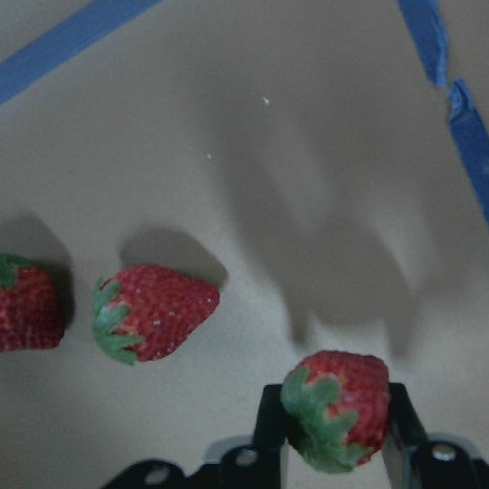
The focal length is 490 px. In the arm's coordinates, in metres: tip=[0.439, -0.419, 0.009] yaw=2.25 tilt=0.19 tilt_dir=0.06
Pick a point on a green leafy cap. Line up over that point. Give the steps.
Green leafy cap: pixel (108, 318)
Spot straight below the gripper: (332, 414)
Gap right in the picture ≈ -0.065 m
Gap up in the picture ≈ 0.039 m
Picture right, in the arm's axes = (cos(yaw), sin(yaw)) = (cos(2.25), sin(2.25)) = (-0.628, 0.778)
Picture up, in the arm's axes = (-sin(yaw), cos(yaw)) = (-0.778, -0.628)
Move = gap right · picture right + gap up · picture up = -0.065 · (-0.628, 0.778) + 0.039 · (-0.778, -0.628) = (0.010, -0.075) m
Goal = tip + move = (0.439, -0.419) + (0.010, -0.075) = (0.449, -0.494) m
Length of the move = √(0.010² + (-0.075)²) = 0.076 m
Lined up already (within 0.02 m)? 0.076 ≥ 0.02, so no
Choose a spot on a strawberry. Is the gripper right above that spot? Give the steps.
Strawberry: pixel (7, 304)
Spot straight below the gripper: (332, 414)
Gap right in the picture ≈ -0.102 m
Gap up in the picture ≈ 0.040 m
Picture right, in the arm's axes = (cos(yaw), sin(yaw)) = (cos(2.25), sin(2.25)) = (-0.628, 0.778)
Picture up, in the arm's axes = (-sin(yaw), cos(yaw)) = (-0.778, -0.628)
Move = gap right · picture right + gap up · picture up = -0.102 · (-0.628, 0.778) + 0.040 · (-0.778, -0.628) = (0.033, -0.104) m
Goal = tip + move = (0.439, -0.419) + (0.033, -0.104) = (0.472, -0.523) m
Length of the move = √(0.033² + (-0.104)²) = 0.109 m
Lined up (within 0.02 m)? 0.109 ≥ 0.02, so no
